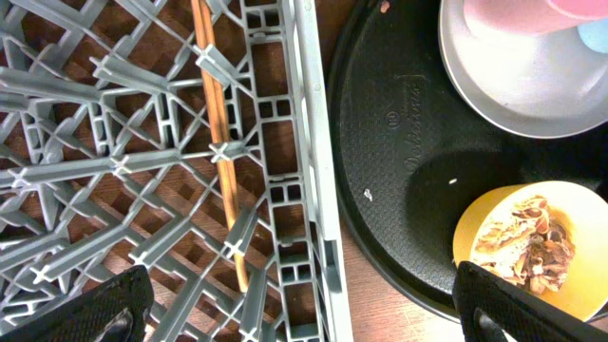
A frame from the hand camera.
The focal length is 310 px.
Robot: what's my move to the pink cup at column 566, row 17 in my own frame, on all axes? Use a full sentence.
My fingers reach the pink cup at column 566, row 17 once I move 15.1 cm to the right, 7.4 cm up and 12.6 cm forward.
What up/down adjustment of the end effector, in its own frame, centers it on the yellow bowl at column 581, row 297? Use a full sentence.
The TCP, moving up or down in gripper coordinates to center on the yellow bowl at column 581, row 297, needs to go 14.0 cm down.
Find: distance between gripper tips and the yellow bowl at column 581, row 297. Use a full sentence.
The separation between the fingertips and the yellow bowl at column 581, row 297 measures 30.0 cm.
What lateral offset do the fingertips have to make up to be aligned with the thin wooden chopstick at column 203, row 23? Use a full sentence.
The horizontal offset in the image from the tool tip to the thin wooden chopstick at column 203, row 23 is 7.2 cm to the left.
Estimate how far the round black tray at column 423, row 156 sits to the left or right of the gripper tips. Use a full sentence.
Lining my fingers up with the round black tray at column 423, row 156 takes a sideways move of 10.3 cm to the right.
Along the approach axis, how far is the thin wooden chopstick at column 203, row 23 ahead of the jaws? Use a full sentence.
The forward distance from the fingertips along the tool axis to the thin wooden chopstick at column 203, row 23 is 17.2 cm.
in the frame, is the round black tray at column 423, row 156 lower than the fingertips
No.
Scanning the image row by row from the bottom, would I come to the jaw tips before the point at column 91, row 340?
No.
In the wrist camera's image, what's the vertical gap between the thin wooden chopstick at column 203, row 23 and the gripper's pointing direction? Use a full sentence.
In the wrist view, the vertical jog that puts the tool tip in line with the thin wooden chopstick at column 203, row 23 is 7.1 cm up.
